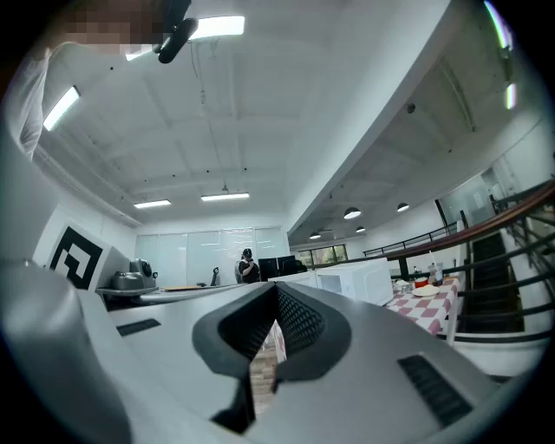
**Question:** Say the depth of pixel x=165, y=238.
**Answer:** 3.83 m

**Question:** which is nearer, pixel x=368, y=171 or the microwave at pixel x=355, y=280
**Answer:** the microwave at pixel x=355, y=280

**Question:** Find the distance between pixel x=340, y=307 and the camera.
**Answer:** 0.06 m

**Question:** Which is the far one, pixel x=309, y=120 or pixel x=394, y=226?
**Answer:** pixel x=394, y=226

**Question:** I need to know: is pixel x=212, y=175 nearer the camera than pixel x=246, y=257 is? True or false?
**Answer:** false

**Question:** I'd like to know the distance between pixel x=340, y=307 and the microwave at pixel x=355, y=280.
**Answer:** 0.63 m

